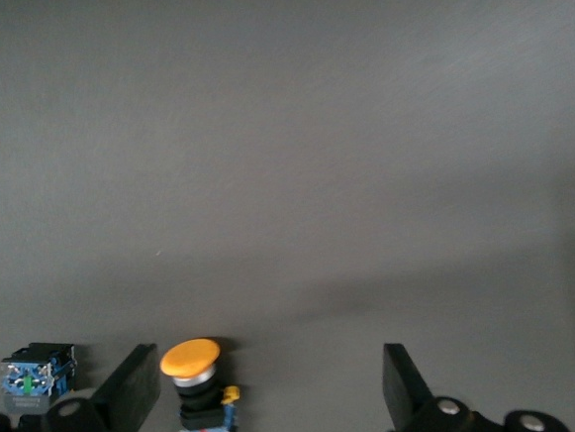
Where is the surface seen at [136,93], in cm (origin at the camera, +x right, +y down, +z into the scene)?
(-10.1, -8.1, 25.5)

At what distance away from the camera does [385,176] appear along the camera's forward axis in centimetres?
25.9

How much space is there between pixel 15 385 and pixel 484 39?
0.391 meters

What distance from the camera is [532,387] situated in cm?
28.1

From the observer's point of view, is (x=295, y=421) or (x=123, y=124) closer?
(x=123, y=124)

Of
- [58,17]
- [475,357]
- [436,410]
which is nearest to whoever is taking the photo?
[436,410]

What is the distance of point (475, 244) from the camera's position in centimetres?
26.5

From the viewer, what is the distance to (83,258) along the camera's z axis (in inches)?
10.76

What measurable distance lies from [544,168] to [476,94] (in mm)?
69

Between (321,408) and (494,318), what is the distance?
14.4 cm

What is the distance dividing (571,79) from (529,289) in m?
0.143

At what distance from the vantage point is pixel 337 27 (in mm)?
245

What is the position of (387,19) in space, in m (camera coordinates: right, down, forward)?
(0.064, -0.125, 0.244)

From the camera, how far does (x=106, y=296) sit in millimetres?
278

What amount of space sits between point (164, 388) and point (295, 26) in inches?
10.85

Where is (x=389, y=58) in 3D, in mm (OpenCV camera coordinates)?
(66, -101, 248)

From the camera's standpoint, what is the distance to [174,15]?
0.246 m

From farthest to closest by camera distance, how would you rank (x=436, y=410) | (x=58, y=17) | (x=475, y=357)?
(x=475, y=357) → (x=58, y=17) → (x=436, y=410)

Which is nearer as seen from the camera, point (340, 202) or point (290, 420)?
point (340, 202)

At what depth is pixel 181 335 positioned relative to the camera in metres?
0.281

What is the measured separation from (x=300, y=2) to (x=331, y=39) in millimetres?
30

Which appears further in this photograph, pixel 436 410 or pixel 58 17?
pixel 58 17

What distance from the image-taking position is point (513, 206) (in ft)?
0.855
